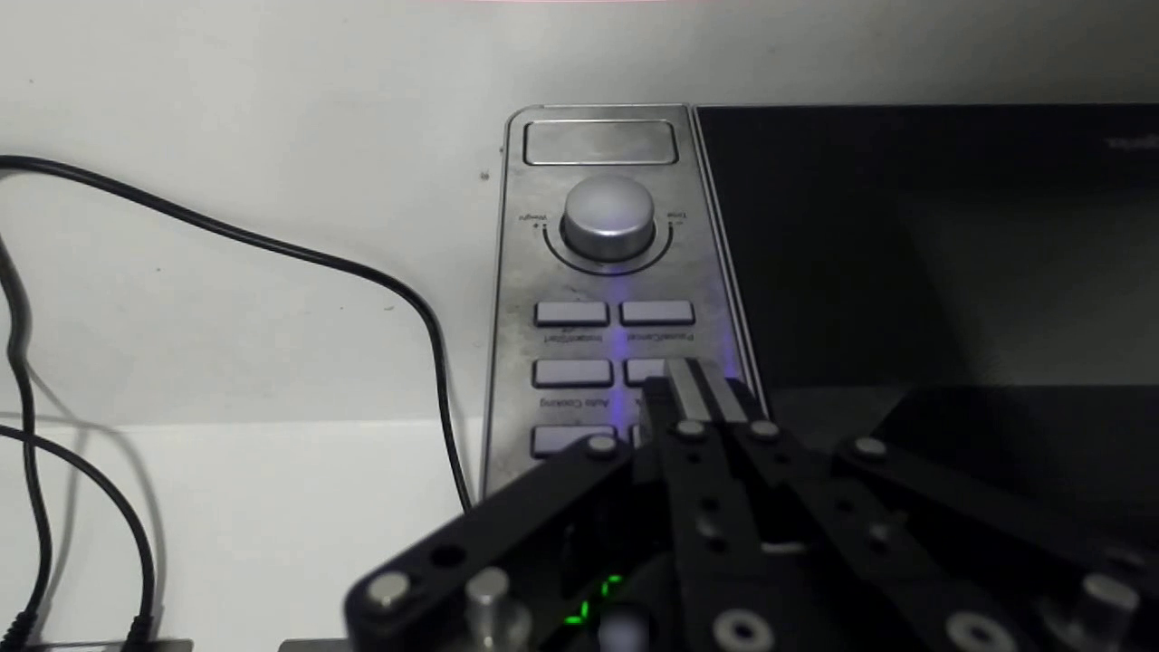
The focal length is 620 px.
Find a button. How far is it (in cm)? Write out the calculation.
Pixel: (553, 372)
Endpoints: (532, 373), (612, 373)
Size in the image = 612 − 532 = 80 px
Real size ≈ 2.3 cm
Distance from the camera = focal length × real size / size in the image = 620 × 2.3 / 80 = 17.8 cm
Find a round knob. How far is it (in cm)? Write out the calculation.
Pixel: (609, 229)
Endpoints: (563, 218), (652, 218)
Size in the image = 652 − 563 = 89 px
Real size ≈ 3.0 cm
Distance from the camera = focal length × real size / size in the image = 620 × 3.0 / 89 = 20.9 cm
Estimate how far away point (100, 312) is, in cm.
39.0
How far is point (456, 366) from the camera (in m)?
0.44
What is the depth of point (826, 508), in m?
0.10
